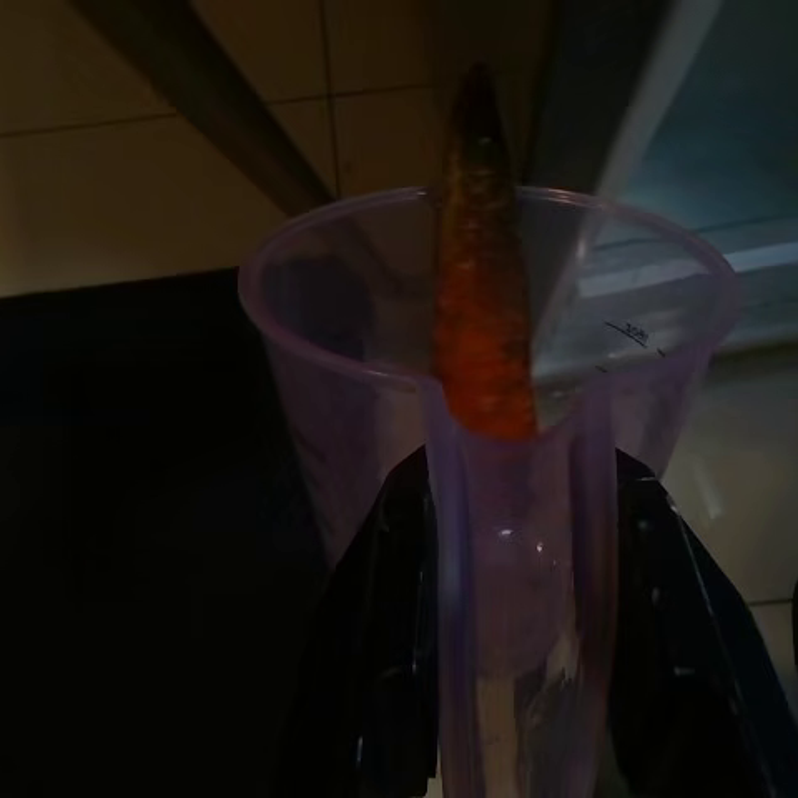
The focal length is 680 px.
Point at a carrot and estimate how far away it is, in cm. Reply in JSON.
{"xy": [481, 328], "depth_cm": 11.7}
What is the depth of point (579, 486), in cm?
8.7
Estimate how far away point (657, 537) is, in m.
0.079
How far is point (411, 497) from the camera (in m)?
0.086
